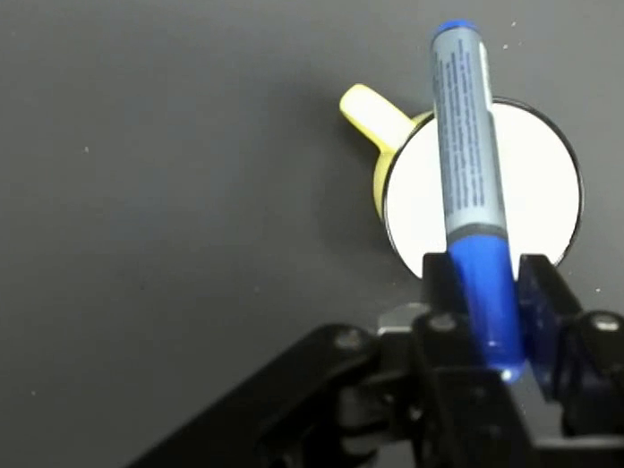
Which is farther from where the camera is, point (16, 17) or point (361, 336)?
point (16, 17)

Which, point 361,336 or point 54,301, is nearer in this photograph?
point 361,336

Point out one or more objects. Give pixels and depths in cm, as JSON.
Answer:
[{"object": "marker", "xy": [468, 130], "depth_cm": 19.9}]

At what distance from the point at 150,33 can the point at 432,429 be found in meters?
0.32

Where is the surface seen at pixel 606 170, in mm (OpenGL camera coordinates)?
(179, 39, -384)

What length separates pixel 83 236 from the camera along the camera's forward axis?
0.39 metres

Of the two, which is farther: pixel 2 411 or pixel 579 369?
pixel 2 411

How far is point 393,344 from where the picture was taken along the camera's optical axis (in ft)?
0.42

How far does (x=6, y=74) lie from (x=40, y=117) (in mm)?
28

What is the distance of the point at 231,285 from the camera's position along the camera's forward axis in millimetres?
395

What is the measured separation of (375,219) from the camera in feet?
1.27

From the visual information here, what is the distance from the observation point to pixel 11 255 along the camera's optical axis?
390mm

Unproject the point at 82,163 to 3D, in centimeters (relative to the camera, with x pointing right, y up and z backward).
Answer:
(-12.7, 4.0, -38.0)

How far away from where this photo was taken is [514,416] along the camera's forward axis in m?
0.09

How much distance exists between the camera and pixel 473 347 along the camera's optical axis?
0.12 meters

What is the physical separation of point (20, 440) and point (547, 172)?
1.114ft

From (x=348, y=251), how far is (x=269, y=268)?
1.89 inches

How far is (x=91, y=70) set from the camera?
370mm
